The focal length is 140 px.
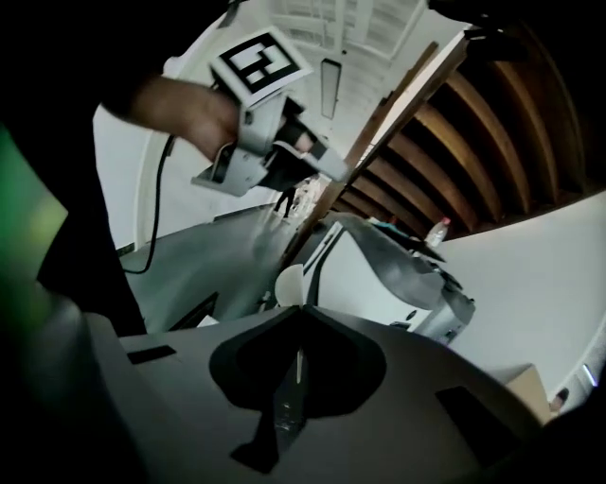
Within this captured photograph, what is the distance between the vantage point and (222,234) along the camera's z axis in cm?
174.4

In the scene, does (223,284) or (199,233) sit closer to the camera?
(223,284)

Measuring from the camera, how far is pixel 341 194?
59.30 inches

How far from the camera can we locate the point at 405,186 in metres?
1.051

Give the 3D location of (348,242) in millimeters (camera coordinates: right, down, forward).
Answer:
(161, 16, 490)

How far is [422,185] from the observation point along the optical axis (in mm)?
972

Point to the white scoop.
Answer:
(289, 285)

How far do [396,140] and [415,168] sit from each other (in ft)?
0.811

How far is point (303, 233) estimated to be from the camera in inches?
64.18

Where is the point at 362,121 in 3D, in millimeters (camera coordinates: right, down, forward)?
(999, -1981, 1932)

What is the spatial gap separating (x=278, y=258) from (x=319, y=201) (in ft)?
3.389

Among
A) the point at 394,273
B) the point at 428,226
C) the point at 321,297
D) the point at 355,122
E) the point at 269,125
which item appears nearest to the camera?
the point at 269,125

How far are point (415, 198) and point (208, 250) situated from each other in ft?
6.921

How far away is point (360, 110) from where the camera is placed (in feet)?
5.502

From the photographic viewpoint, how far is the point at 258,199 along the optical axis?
3.138 m

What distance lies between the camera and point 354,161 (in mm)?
1273

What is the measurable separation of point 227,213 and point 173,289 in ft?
5.076

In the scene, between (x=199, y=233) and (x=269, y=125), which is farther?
(x=199, y=233)
